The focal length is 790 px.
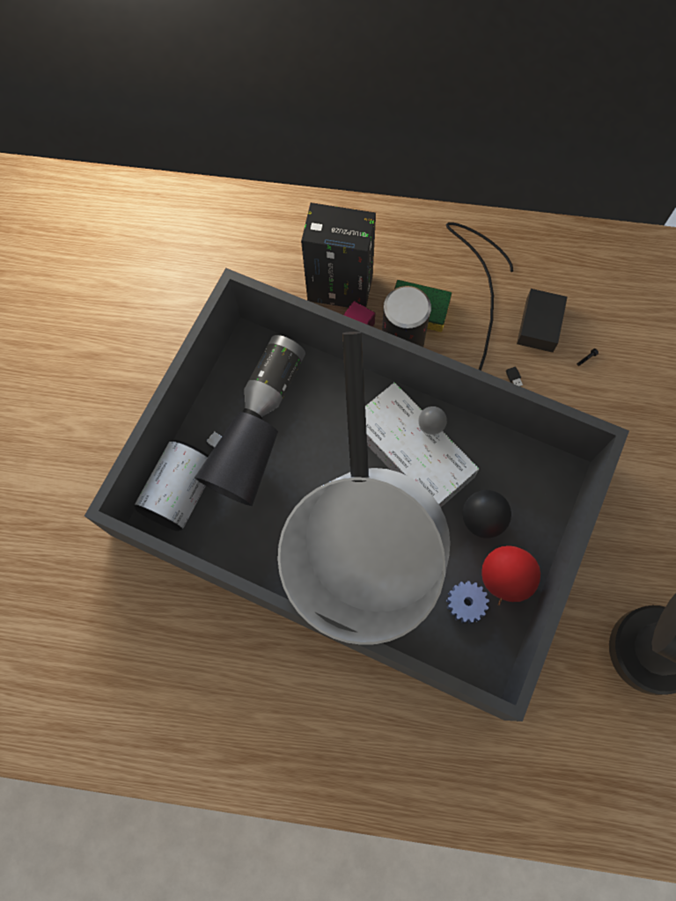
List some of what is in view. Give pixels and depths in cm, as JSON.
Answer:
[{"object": "USB stick", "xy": [514, 376], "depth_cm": 119.1}, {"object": "box", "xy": [338, 254], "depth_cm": 110.0}]

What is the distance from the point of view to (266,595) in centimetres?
98.3

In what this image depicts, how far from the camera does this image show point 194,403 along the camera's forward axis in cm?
119.1

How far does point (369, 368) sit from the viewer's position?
3.922 ft

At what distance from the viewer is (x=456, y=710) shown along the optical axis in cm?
105.1

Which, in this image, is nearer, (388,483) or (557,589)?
(388,483)

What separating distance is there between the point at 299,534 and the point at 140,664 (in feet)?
0.95

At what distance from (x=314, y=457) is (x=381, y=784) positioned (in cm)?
45.3

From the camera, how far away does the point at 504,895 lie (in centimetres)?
180.9

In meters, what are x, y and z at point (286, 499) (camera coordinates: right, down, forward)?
(-0.074, 0.071, 1.142)

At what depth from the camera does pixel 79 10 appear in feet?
3.96

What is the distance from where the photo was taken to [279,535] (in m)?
1.13

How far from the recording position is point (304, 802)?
101.9cm

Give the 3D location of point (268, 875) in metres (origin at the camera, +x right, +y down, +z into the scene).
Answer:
(-0.160, 0.985, 1.829)

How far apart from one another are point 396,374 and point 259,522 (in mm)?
297

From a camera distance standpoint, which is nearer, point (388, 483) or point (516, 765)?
point (388, 483)

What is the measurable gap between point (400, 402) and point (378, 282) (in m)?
0.23

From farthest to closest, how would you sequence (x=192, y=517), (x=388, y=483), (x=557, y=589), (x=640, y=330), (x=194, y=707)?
(x=640, y=330) > (x=192, y=517) > (x=194, y=707) > (x=557, y=589) > (x=388, y=483)
